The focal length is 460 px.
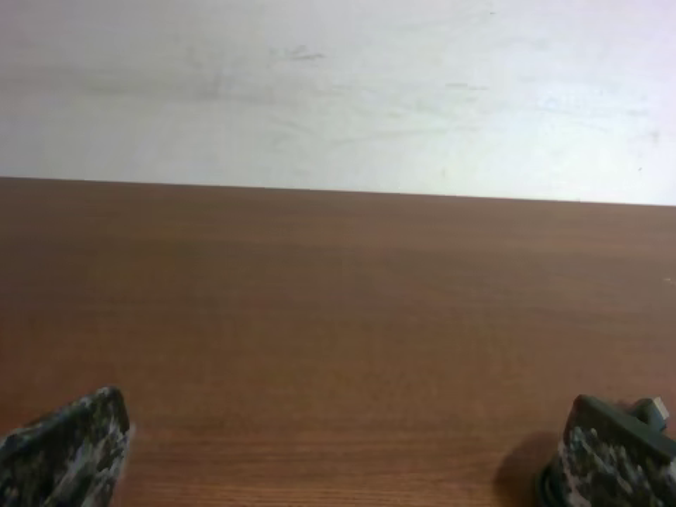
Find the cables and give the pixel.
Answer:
(654,414)

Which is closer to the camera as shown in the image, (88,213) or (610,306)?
(610,306)

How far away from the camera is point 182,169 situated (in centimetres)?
61.4

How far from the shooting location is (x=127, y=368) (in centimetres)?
33.5

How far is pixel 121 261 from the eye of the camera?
45.8 cm

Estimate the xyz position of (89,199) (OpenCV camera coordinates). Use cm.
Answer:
(-30.9, -6.8, 58.0)

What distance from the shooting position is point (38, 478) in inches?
2.73

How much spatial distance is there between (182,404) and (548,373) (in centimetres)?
26.6

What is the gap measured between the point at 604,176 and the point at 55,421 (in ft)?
2.233

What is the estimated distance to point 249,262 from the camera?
18.31 inches

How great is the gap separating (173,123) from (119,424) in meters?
0.554

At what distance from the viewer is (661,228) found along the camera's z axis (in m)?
0.559

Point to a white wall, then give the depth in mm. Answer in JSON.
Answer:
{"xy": [355, 85], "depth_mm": 554}

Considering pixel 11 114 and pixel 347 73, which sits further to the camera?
pixel 11 114

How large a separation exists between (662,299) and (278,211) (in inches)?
16.67

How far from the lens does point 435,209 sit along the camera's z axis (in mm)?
585

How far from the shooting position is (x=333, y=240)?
1.666 ft

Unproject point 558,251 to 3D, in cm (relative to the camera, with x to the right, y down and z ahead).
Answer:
(24.7, -0.2, 50.1)

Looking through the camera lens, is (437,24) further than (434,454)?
Yes
